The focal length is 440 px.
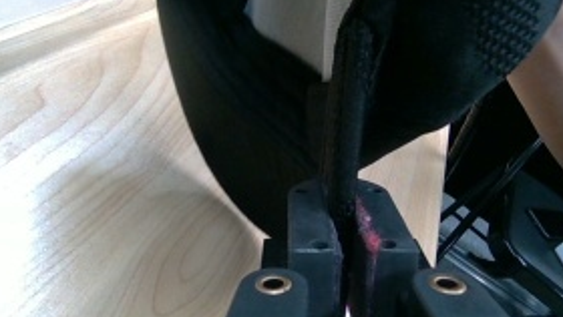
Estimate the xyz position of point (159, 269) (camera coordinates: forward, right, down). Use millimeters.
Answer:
(206, -58, 54)

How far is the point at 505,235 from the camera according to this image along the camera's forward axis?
0.763 meters

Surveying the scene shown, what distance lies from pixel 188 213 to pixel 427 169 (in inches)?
9.20

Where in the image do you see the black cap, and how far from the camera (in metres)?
[427,41], 0.081 metres

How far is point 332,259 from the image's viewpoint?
77 millimetres

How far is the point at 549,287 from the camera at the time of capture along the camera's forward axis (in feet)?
2.385

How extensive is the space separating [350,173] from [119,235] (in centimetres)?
15.5

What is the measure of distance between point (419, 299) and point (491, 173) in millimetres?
988

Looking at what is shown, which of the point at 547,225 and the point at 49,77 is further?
the point at 547,225

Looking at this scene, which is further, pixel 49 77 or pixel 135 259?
pixel 49 77

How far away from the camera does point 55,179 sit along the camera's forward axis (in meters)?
0.215

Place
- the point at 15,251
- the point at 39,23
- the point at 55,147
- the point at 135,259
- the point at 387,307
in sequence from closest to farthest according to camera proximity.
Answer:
the point at 387,307
the point at 15,251
the point at 135,259
the point at 55,147
the point at 39,23

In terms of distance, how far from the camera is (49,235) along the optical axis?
0.195m

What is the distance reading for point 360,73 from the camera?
0.275 ft

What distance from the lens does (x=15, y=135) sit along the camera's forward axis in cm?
22.3

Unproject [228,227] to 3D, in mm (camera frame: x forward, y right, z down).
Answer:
(243, -30, 39)

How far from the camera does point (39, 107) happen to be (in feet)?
0.793
